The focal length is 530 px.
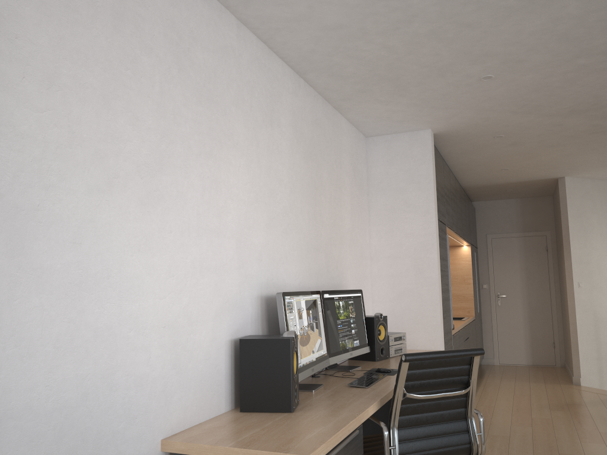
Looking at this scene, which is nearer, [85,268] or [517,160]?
[85,268]

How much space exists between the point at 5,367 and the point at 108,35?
114 cm

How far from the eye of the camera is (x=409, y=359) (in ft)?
7.88

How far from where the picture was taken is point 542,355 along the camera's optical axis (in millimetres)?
8299

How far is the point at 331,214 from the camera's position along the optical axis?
389 centimetres

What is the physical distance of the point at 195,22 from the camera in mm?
2366

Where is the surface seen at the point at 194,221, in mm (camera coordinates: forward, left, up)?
(2253, 469, 24)

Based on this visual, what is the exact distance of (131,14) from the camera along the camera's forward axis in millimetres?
1965

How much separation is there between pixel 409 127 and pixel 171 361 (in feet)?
10.9

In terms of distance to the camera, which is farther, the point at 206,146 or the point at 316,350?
the point at 316,350

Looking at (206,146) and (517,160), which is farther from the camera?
(517,160)

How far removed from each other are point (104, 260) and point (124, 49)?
2.55 feet

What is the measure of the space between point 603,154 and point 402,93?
3.26 metres

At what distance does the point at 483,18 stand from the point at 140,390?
245 cm

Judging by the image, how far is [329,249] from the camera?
3.81 metres

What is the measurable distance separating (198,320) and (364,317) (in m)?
1.92

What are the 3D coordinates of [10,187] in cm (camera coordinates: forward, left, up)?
(145, 81, 11)

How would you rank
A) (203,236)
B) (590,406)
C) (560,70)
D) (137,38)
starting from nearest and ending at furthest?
(137,38) < (203,236) < (560,70) < (590,406)

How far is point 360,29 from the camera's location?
113 inches

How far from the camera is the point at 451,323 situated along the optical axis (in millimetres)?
5202

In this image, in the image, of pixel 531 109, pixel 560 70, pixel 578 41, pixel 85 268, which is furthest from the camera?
pixel 531 109

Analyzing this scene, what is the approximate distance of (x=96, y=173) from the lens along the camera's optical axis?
1748mm

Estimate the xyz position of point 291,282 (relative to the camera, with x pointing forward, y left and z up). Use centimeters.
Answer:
(315, 7, -33)
